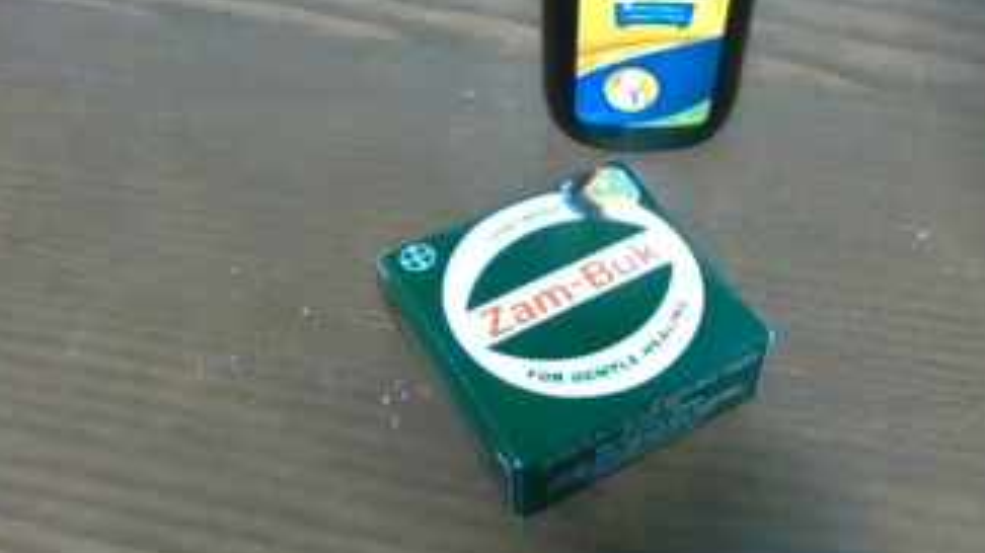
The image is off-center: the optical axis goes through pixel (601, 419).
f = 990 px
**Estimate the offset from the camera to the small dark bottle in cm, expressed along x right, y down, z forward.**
1.2, -9.7, 23.4

